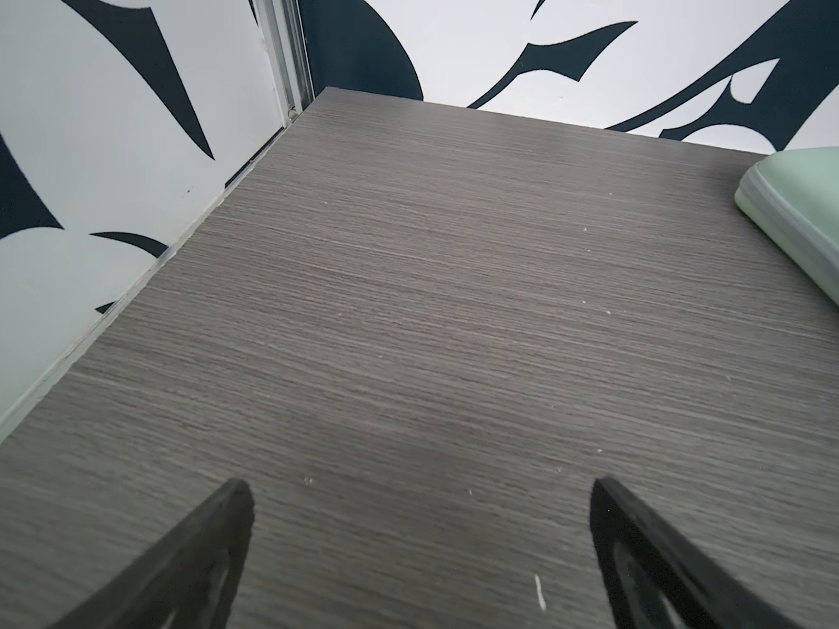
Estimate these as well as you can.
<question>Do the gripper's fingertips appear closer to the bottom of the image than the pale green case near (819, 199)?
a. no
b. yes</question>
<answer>b</answer>
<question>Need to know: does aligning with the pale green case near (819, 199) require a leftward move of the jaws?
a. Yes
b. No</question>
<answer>b</answer>
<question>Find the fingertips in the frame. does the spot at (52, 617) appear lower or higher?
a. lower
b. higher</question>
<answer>a</answer>
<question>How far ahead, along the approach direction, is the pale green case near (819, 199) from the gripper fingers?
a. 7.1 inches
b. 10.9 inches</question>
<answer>a</answer>
